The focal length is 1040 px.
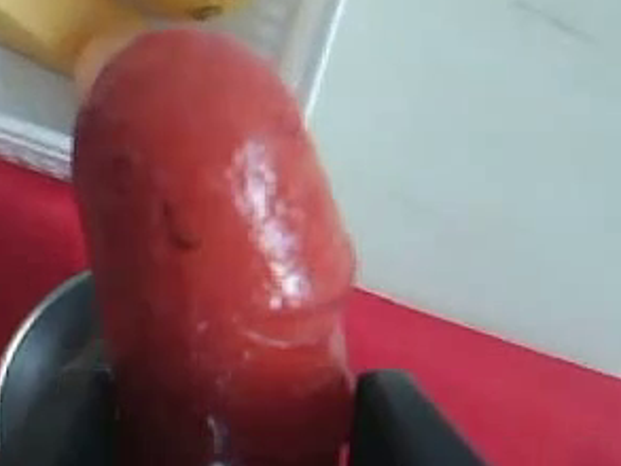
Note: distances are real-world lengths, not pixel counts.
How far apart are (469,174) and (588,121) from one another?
5.1cm

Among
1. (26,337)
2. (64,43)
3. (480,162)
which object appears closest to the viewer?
(26,337)

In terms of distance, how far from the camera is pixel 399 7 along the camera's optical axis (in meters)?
0.394

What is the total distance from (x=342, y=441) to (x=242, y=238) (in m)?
0.026

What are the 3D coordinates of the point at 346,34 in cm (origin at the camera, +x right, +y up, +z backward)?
(1.4, 7.4, -38.9)

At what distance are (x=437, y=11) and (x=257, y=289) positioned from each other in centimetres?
31.4

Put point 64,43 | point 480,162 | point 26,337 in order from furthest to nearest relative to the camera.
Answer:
point 480,162
point 64,43
point 26,337

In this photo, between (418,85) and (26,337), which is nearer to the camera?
(26,337)

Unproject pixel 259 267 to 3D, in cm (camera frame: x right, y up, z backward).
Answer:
(-0.5, -0.3, -10.0)

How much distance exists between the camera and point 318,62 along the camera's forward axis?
0.952 ft

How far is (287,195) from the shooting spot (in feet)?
0.334

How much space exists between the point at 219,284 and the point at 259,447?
0.054 ft

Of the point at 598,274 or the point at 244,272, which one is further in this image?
the point at 598,274

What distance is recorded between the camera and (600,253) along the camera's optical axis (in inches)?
15.35

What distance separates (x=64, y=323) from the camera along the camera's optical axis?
29.3 centimetres

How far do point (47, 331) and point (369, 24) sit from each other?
0.582ft

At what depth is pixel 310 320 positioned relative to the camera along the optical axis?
0.343 feet

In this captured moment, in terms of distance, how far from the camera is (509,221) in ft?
1.267

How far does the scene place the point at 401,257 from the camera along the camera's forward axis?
14.84 inches

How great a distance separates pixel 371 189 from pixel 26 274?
0.126 metres

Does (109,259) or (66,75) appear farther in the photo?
(66,75)

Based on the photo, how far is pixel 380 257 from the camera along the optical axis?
37.6cm

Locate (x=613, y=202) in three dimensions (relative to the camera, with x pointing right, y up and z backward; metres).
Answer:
(0.110, 0.012, -0.394)
